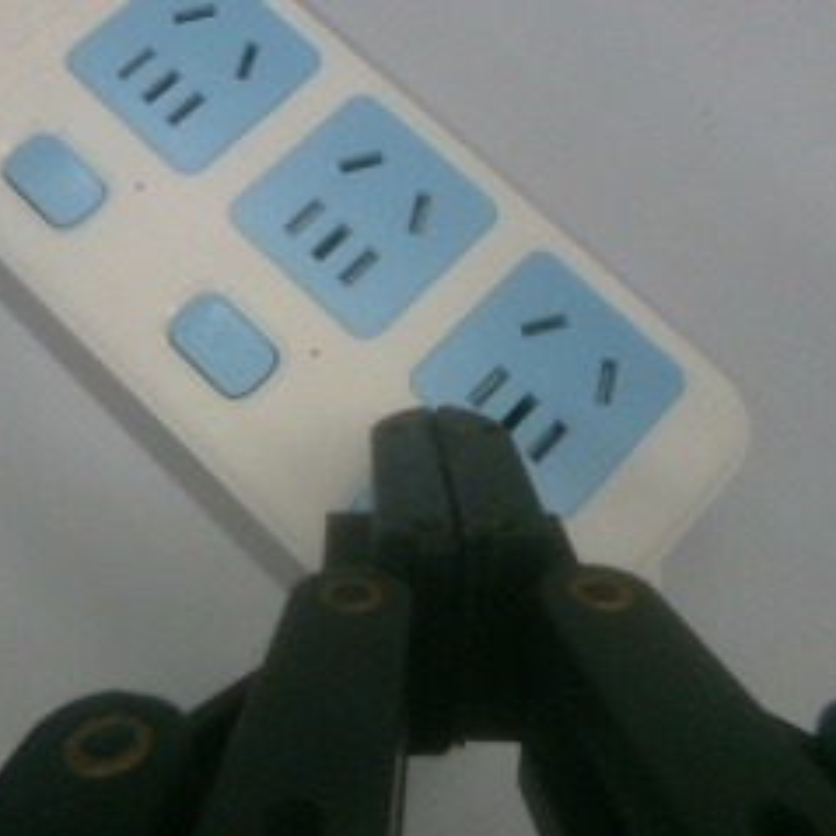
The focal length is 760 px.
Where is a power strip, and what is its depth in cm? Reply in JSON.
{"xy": [309, 278], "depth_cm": 12.7}
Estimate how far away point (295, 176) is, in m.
0.131
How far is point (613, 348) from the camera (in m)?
0.126
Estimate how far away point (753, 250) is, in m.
0.163
